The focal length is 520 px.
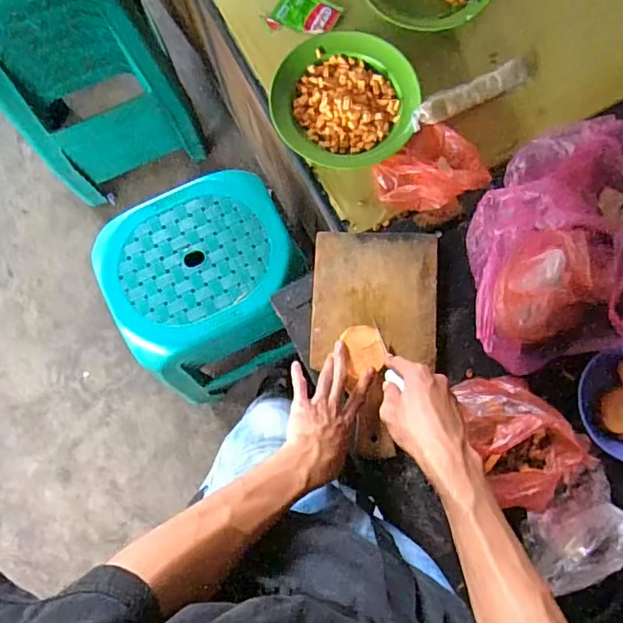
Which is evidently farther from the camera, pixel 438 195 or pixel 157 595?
pixel 438 195

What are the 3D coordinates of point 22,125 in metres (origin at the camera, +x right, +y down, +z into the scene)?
(-0.625, -0.403, 1.127)

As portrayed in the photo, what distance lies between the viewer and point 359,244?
717mm

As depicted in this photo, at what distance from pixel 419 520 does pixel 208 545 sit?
37.0cm

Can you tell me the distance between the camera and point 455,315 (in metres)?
0.717

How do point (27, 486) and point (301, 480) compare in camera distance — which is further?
point (27, 486)

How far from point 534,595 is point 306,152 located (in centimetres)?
60.5

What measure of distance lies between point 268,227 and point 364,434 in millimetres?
371

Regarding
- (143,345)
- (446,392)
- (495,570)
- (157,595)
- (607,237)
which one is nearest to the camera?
(157,595)

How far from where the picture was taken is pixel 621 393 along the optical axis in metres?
0.669

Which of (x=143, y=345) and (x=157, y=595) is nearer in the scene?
(x=157, y=595)

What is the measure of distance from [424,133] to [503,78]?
15.3 centimetres

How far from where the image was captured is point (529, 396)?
0.629 m

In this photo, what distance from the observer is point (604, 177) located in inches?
27.54

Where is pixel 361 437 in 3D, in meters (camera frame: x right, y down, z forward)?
(0.064, 0.163, 0.673)

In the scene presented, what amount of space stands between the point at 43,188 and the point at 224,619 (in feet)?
5.120

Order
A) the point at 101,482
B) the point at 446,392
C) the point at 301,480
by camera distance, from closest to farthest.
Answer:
1. the point at 301,480
2. the point at 446,392
3. the point at 101,482

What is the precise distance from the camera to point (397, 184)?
0.739 m

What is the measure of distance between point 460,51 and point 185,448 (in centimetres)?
113.6

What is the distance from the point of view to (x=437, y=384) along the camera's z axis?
536 mm

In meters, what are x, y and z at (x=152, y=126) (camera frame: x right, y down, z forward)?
(-0.407, -0.476, 1.336)

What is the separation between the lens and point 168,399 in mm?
1452

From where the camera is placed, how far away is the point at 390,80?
2.504ft
